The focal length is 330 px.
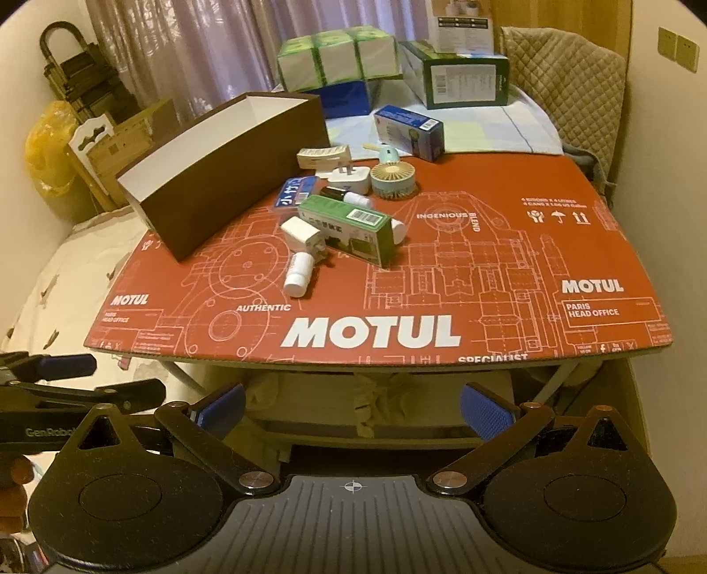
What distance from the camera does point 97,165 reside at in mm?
1062

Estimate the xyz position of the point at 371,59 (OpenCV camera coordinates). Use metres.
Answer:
(0.037, -0.504, 0.540)

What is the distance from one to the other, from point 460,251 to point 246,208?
0.332 meters

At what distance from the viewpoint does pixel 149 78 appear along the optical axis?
133.9cm

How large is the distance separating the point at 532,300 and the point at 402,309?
14.0 centimetres

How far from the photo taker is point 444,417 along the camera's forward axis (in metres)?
0.646

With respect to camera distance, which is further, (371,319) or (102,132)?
(102,132)

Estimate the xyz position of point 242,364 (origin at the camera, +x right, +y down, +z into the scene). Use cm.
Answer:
(-11.7, 6.2, 33.1)

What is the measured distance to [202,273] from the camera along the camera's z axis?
42.0cm

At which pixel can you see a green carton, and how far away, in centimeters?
(348, 230), 35.4 centimeters

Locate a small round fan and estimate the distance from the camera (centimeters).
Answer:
[393,176], 42.7 centimeters

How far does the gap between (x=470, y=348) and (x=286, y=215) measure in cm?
29.5

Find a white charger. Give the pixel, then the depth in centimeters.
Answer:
(303, 233), 36.8 centimeters

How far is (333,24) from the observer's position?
1.185 m

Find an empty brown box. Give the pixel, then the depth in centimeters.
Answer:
[220,176], 42.7 centimeters

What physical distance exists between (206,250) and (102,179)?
4.151ft

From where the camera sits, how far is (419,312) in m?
0.327

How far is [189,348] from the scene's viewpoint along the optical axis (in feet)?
1.135

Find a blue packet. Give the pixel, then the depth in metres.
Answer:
(293, 191), 0.445 metres

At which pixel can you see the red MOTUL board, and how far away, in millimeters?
(486, 274), 341 millimeters

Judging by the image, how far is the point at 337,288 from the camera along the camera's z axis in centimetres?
36.4

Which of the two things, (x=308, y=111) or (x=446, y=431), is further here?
(x=446, y=431)

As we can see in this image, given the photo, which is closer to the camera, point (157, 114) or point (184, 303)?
point (184, 303)
